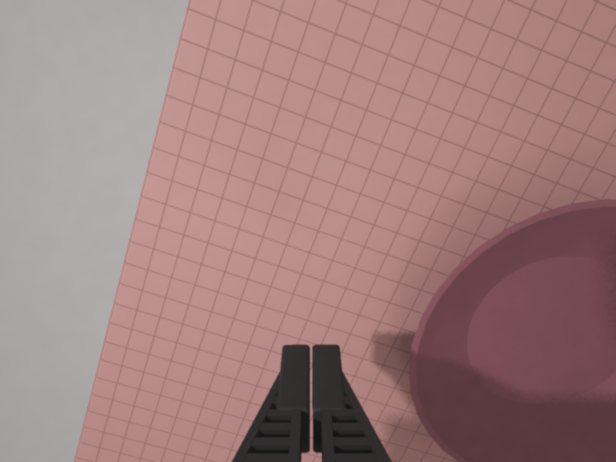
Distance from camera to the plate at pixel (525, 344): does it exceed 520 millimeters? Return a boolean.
false

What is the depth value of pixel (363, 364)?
227 millimeters

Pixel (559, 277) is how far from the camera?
207 millimeters

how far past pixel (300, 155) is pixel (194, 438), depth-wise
51 millimeters

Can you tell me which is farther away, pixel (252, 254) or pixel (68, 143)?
pixel (68, 143)

